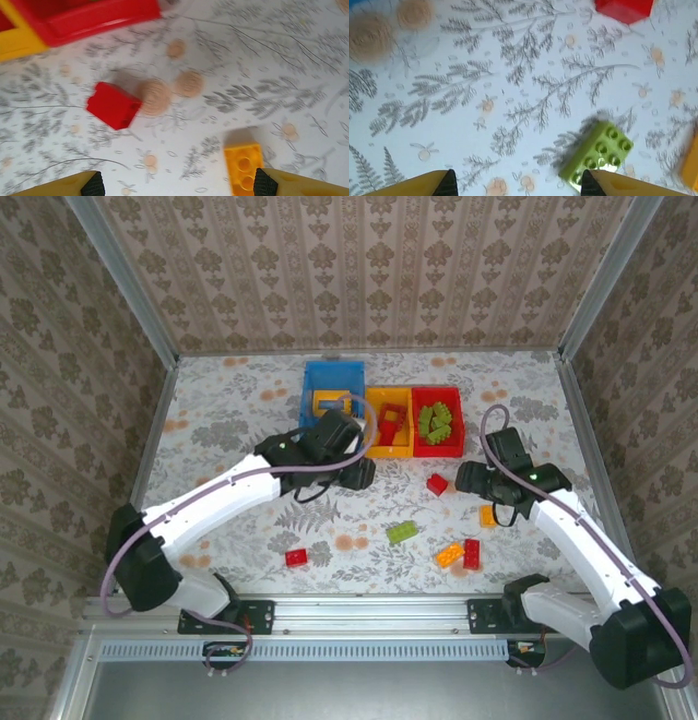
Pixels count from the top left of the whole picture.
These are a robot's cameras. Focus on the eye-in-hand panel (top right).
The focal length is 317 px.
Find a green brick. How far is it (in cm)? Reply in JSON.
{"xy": [597, 153], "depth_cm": 26.6}
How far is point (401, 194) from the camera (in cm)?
7.4
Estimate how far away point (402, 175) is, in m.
0.245
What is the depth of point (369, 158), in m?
0.241
